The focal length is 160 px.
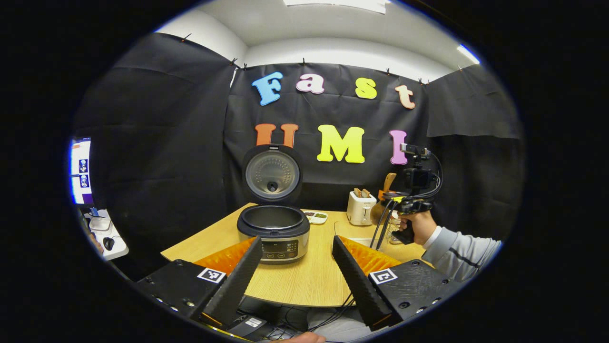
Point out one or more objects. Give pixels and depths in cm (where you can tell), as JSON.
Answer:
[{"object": "divided tray", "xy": [317, 217], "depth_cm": 79.3}, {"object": "bench", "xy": [304, 281], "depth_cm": 31.4}, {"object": "wooden spoon", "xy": [388, 182]}, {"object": "rice cooker", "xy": [273, 234], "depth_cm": 35.4}, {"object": "toaster", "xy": [361, 207], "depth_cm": 69.3}]

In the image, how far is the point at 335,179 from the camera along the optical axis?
1042 millimetres

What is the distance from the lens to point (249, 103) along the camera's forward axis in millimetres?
1015

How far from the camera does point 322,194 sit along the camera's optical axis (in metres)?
1.05

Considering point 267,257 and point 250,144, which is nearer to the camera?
point 267,257

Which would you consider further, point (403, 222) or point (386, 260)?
point (403, 222)

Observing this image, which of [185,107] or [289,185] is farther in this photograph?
[185,107]

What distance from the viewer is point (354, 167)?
1.03 meters

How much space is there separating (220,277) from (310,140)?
103.5 cm

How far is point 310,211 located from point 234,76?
139.9 cm

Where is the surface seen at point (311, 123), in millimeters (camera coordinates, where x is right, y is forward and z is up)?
(50, 1032, 407)

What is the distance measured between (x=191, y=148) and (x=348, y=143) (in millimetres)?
1071

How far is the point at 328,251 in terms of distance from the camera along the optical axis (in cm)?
47.8

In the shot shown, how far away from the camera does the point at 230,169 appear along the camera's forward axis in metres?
1.03

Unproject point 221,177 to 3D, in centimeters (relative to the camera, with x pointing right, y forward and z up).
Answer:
(-61.7, 99.5, -3.4)

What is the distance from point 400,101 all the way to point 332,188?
3.314 ft

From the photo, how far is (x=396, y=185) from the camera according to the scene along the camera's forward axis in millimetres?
1012

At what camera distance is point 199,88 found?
69.4 centimetres
